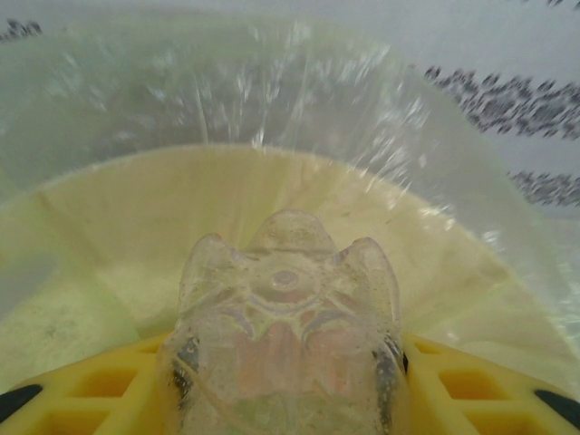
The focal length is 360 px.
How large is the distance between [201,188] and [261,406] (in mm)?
129

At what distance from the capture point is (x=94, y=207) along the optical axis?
0.503 feet

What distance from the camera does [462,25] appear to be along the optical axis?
27.9 cm

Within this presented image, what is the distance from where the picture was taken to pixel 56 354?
0.20 meters

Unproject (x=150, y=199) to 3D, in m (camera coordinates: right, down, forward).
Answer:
(-0.063, -0.010, 0.168)

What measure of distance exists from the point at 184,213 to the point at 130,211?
2.7 cm

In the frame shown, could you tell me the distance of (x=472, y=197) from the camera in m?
0.50

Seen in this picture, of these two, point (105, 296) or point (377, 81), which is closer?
point (105, 296)

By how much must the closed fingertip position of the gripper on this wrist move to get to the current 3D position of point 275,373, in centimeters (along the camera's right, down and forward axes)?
(-0.2, -0.6, -2.9)

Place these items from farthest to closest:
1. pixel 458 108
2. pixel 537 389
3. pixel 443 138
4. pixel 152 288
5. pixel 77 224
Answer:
pixel 443 138
pixel 458 108
pixel 152 288
pixel 77 224
pixel 537 389

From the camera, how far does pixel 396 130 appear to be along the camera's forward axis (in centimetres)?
37.8

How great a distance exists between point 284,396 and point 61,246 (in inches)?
5.29

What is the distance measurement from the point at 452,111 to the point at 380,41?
0.12 m

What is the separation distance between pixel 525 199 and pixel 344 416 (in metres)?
0.57

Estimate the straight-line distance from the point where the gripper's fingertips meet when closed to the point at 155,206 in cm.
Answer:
10.9

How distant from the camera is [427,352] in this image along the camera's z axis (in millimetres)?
81

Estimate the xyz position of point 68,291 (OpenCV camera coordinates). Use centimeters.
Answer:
(-10.8, 3.5, 17.7)

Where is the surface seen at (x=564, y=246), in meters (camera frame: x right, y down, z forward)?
(0.433, 0.041, 0.545)

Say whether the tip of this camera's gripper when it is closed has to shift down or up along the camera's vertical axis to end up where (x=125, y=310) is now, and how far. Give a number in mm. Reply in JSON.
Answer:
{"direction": "down", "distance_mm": 23}

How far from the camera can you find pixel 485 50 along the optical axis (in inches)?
11.77

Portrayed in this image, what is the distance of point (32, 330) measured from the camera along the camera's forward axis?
0.17m

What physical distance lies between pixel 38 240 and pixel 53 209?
0.050ft

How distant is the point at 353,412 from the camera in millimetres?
66

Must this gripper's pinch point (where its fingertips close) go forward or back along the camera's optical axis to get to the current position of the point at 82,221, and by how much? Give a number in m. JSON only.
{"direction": "forward", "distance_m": 0.061}

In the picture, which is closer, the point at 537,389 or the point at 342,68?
the point at 537,389

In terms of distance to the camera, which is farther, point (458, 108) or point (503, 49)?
point (458, 108)

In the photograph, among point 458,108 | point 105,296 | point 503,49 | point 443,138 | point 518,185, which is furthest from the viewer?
point 518,185
